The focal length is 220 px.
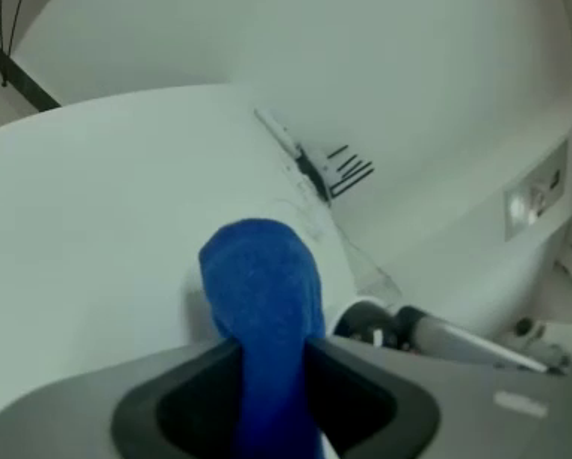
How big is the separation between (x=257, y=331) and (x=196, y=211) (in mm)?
148

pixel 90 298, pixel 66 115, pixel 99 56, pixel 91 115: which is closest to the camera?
pixel 90 298

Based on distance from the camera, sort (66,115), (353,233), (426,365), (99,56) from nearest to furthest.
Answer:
(426,365)
(66,115)
(99,56)
(353,233)

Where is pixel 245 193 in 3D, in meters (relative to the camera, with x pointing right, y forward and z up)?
(-0.059, 0.325, 0.053)

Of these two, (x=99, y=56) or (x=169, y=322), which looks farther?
(x=99, y=56)

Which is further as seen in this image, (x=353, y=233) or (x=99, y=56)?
(x=353, y=233)

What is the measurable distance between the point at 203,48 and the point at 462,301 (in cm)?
226.3

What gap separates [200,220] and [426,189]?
125.3 centimetres

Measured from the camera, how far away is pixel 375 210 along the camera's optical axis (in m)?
1.174

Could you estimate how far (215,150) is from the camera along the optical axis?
1.057 ft

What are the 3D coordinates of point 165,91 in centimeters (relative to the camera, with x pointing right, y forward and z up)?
(-18.3, 28.5, 21.5)

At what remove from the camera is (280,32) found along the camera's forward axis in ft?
2.218

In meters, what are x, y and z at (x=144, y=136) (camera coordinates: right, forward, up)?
(-0.146, 0.197, 0.098)

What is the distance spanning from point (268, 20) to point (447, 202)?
3.834 feet

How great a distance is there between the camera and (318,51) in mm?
730

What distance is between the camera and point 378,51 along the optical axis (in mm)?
729

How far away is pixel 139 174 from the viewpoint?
16.8 centimetres

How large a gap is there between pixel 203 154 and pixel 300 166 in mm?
558

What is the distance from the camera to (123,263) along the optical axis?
118mm

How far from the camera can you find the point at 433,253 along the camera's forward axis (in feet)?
3.695

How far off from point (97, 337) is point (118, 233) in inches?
2.68

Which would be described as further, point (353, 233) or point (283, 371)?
point (353, 233)

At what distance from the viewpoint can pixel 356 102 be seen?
33.83 inches
